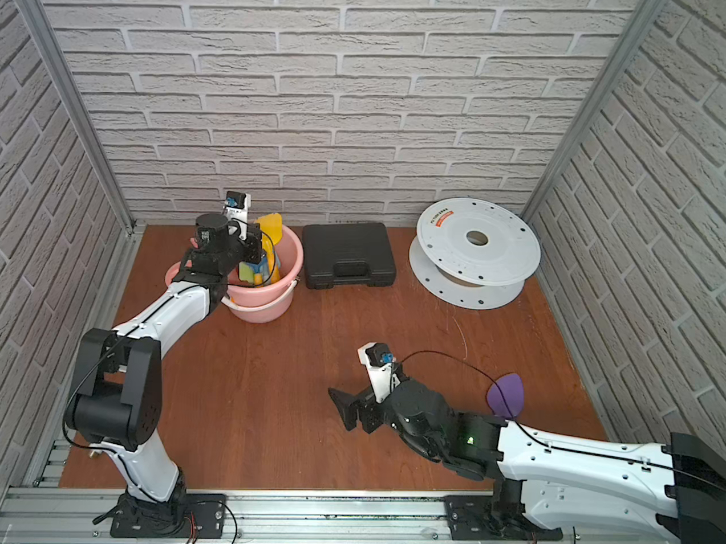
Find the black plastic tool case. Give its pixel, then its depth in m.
(353, 252), 1.102 m
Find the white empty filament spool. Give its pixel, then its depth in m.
(477, 254), 1.038 m
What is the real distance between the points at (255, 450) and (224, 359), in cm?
21.7
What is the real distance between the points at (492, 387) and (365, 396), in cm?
38.6
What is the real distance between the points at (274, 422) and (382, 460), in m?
0.233
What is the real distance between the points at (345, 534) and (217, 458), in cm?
27.8
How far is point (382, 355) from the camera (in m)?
0.658
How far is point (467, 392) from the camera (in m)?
0.917
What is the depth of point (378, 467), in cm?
81.7
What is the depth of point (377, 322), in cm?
102.5
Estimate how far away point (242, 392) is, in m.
0.908
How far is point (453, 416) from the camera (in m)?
0.608
